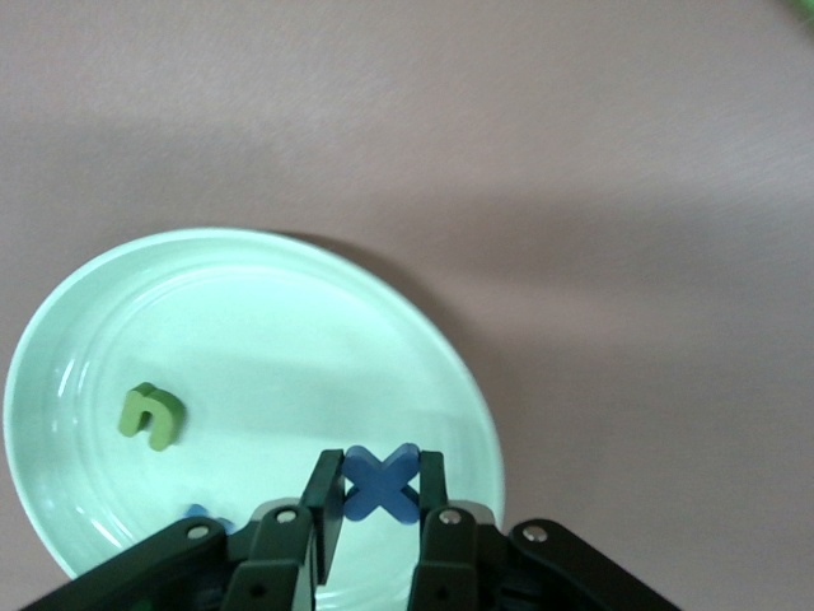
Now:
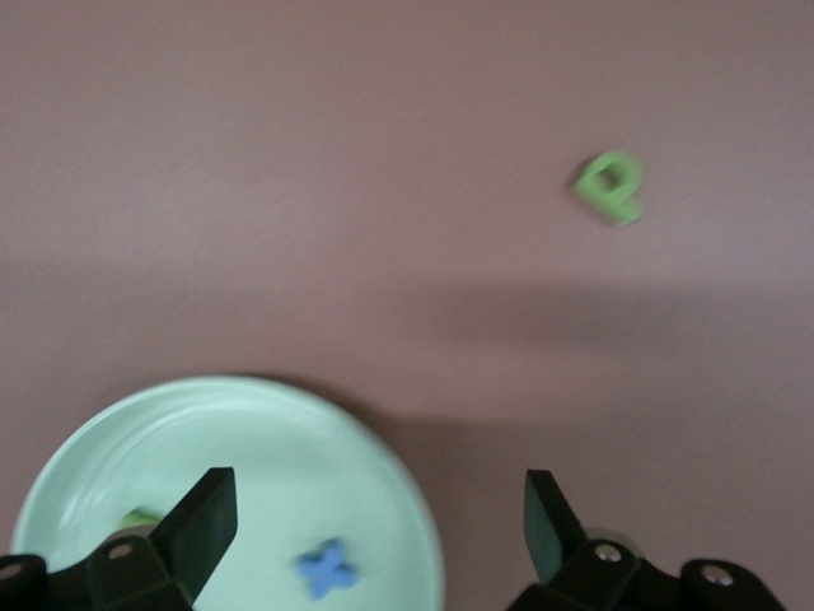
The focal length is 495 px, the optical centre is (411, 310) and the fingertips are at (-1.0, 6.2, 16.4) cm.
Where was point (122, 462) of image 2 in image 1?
[126, 328]
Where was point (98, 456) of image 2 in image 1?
[96, 317]
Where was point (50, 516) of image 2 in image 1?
[44, 380]
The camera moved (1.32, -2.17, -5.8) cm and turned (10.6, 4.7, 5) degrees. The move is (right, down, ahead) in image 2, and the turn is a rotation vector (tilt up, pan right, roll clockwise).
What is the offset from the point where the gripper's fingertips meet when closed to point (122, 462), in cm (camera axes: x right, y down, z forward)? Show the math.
Match in image 1: (126, 328)
Lens distortion: small
With the camera's turn undone = (126, 328) rotated by (-10.6, -4.7, -5) degrees = (66, 454)
Disparity in x = 66 − 122 = -56 px
Pixels from centre = 66 − 411 = -345 px
Depth = (focal length × move right − pixels from centre × move ahead) ÷ disparity = (495 × 1.32 − (-345) × (-5.8)) ÷ (-56) = (653.4 − 2001) ÷ (-56) = -1347.6 ÷ (-56) = 24.1 cm
Right of the camera ≈ -14.2 cm
Down from the camera ≈ 7.5 cm
Offset = (right, down, depth) − fingertips = (-14.2, 7.5, 24.1) − (-1.0, 6.2, 16.4) = (-13.2, 1.3, 7.7) cm
Between the fingers? no
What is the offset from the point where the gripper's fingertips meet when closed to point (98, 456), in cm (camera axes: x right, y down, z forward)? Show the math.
Match in image 1: (96, 317)
Lens distortion: small
With the camera's turn undone = (96, 317) rotated by (-10.6, -4.7, -5) degrees = (32, 445)
Disparity in x = 32 − 98 = -66 px
Pixels from centre = 32 − 411 = -379 px
Depth = (focal length × move right − pixels from centre × move ahead) ÷ disparity = (495 × 1.32 − (-379) × (-5.8)) ÷ (-66) = (653.4 − 2198.2) ÷ (-66) = -1544.8 ÷ (-66) = 23.4 cm
Right of the camera ≈ -14.9 cm
Down from the camera ≈ 7.0 cm
Offset = (right, down, depth) − fingertips = (-14.9, 7.0, 23.4) − (-1.0, 6.2, 16.4) = (-13.9, 0.8, 7.0) cm
Between the fingers? no
